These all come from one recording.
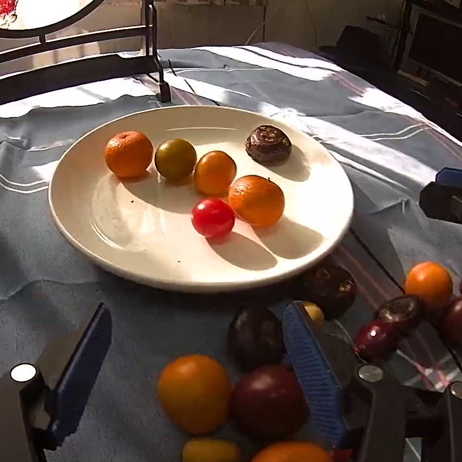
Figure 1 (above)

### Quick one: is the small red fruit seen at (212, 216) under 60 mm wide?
yep

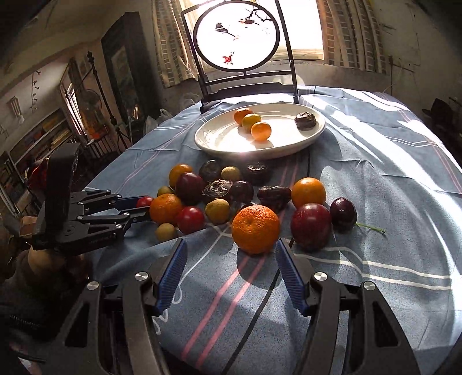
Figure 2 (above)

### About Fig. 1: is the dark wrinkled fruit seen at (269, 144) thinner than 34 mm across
nope

